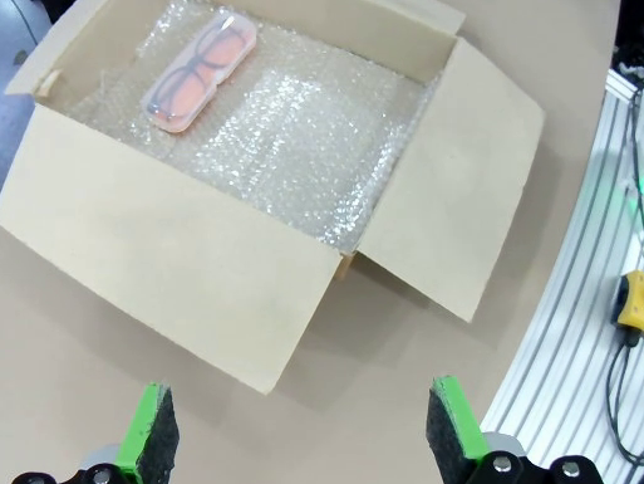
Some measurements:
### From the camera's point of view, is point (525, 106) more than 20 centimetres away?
Yes

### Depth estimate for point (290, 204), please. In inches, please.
17.9

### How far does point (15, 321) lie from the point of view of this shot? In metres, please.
0.417

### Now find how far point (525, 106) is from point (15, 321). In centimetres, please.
59.1

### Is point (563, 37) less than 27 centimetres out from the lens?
No

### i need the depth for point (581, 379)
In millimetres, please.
570

